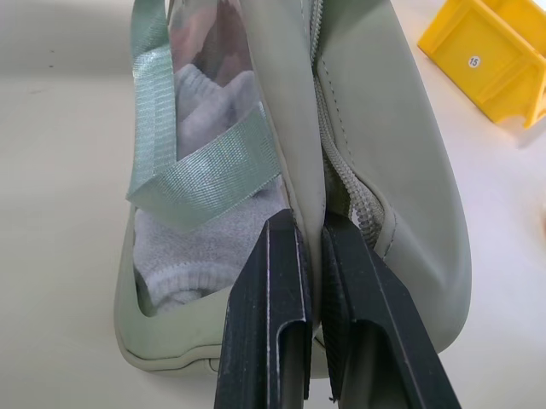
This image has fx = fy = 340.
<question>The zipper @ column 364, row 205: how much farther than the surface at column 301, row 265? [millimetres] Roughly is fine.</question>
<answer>27 millimetres.</answer>
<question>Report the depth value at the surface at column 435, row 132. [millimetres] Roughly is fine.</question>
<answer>107 millimetres.</answer>
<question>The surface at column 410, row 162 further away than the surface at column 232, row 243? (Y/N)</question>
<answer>N.</answer>
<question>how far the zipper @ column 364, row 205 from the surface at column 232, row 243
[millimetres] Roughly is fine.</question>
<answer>76 millimetres.</answer>
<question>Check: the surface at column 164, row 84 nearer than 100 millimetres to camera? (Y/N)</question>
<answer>N.</answer>
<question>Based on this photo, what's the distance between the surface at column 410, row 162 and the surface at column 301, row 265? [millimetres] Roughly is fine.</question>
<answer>58 millimetres.</answer>
